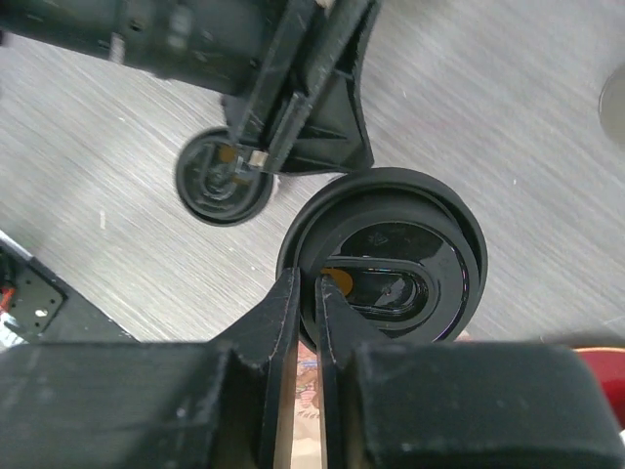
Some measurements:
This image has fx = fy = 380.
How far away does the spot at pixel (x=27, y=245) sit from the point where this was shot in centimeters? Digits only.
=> 49.2
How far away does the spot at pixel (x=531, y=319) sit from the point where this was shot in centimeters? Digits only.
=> 43.3
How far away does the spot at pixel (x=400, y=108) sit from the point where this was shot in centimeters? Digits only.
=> 42.1
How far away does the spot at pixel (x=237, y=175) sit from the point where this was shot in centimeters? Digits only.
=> 32.9
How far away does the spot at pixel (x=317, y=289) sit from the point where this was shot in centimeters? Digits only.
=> 12.3
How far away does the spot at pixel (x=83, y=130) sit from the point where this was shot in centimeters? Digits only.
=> 46.4
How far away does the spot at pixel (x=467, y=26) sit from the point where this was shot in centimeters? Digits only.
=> 40.3
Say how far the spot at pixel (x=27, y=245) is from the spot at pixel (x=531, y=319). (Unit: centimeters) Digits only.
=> 62.9
